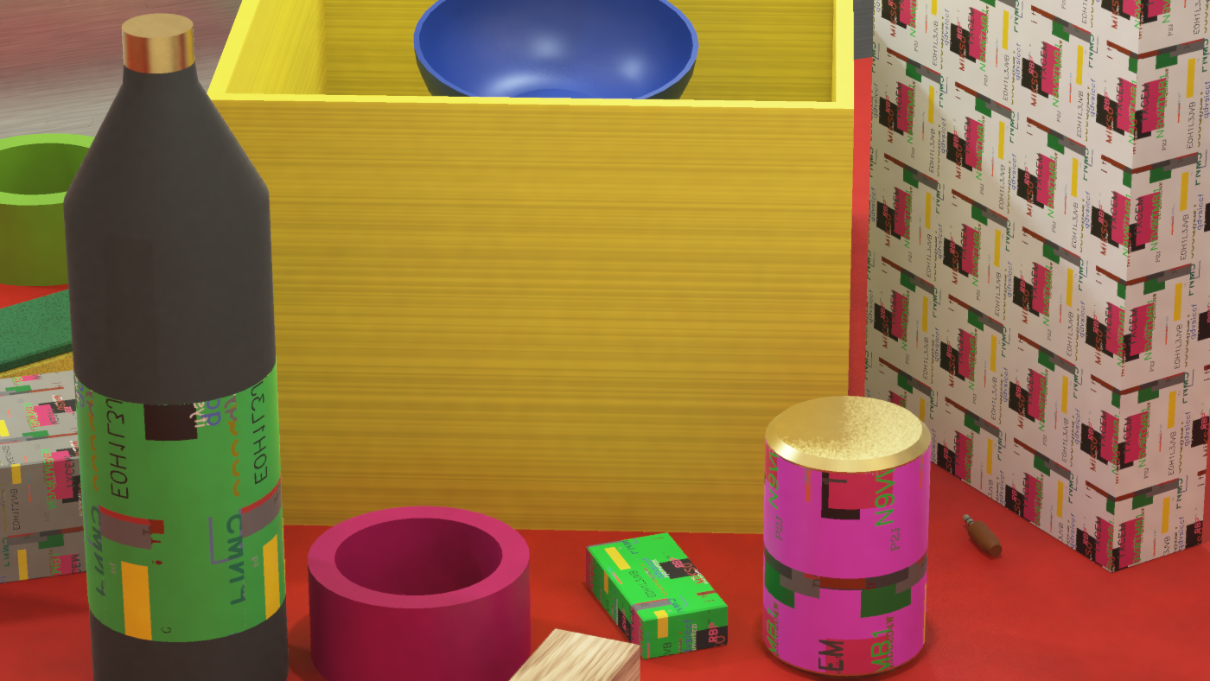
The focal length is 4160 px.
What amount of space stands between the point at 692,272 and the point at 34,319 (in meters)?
0.404

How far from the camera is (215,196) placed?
1.754 metres

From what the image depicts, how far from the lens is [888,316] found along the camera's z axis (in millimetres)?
2077

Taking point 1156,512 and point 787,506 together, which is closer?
point 787,506

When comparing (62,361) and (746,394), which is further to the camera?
(62,361)

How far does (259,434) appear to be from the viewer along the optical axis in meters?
1.807

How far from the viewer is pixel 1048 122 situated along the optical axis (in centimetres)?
192.5

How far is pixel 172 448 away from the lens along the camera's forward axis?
1786mm

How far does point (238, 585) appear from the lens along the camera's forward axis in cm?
182.4

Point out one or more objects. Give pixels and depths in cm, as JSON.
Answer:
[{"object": "can", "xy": [845, 537], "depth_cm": 183.9}]

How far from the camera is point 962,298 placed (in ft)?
6.621

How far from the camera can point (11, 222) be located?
2264 millimetres

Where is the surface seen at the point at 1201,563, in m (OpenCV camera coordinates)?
(0.283, 0.106, 1.974)

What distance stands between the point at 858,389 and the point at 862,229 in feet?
0.695

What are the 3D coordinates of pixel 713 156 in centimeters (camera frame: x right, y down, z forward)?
(5.0, -8.5, 192.5)

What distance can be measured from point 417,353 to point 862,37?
0.808 m

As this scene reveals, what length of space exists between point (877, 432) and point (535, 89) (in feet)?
1.469

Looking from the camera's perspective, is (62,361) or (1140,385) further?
(62,361)
